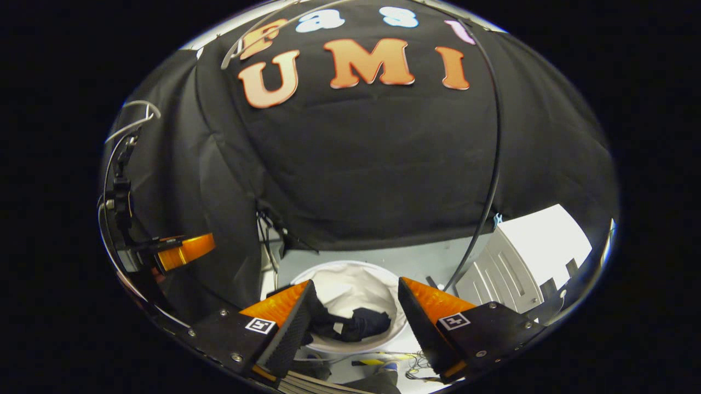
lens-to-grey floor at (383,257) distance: 1.212m
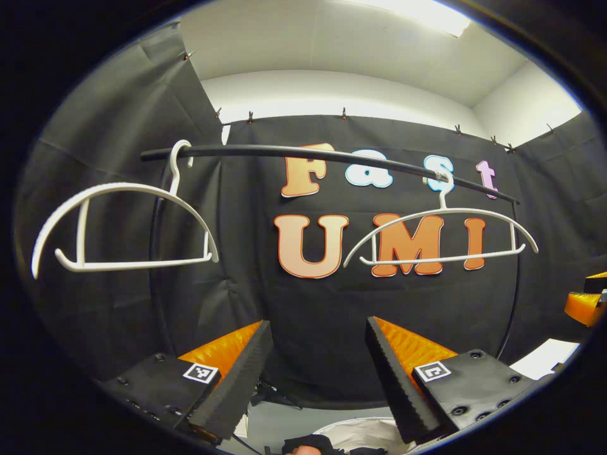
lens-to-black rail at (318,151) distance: 0.275m
